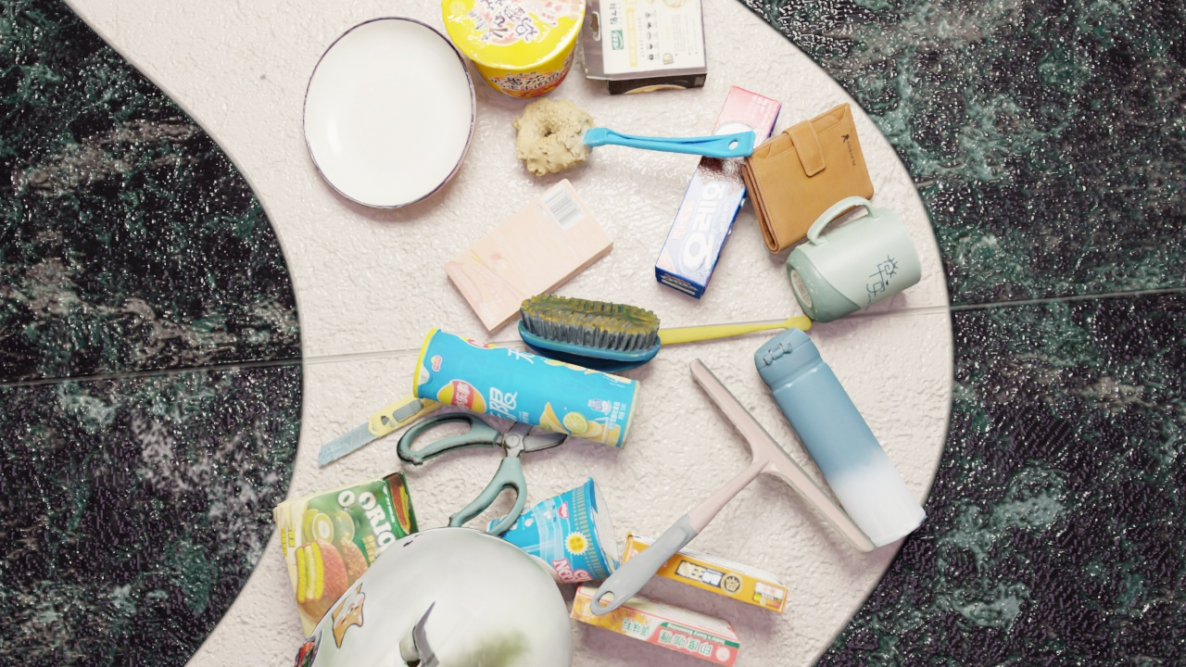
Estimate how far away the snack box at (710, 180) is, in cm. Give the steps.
Endpoints: (759, 94), (674, 289)
Physical span ~ 21.5 cm
Apparent span = sqrt((759 - 674)**2 + (289 - 94)**2) = 213 px
Focal length ~ 850 px
Distance from the camera = focal length * physical span / apparent span = 850 * 21.5 / 213 = 85.8 cm
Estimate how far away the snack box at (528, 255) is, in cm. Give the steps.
Endpoints: (465, 299), (589, 209)
Physical span ~ 15.8 cm
Apparent span = sqrt((589 - 465)**2 + (299 - 209)**2) = 153 px
Distance from the camera = focal length * physical span / apparent span = 850 * 15.8 / 153 = 87.8 cm
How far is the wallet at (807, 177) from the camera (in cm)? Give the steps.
Endpoints: (752, 205), (861, 151)
Physical span ~ 12.0 cm
Apparent span = sqrt((861 - 752)**2 + (205 - 151)**2) = 122 px
Distance from the camera = focal length * physical span / apparent span = 850 * 12.0 / 122 = 83.6 cm
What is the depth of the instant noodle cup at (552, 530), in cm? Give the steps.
Endpoints: (502, 538), (601, 492)
Physical span ~ 10.5 cm
Apparent span = sqrt((601 - 502)**2 + (538 - 492)**2) = 109 px
Distance from the camera = focal length * physical span / apparent span = 850 * 10.5 / 109 = 81.9 cm
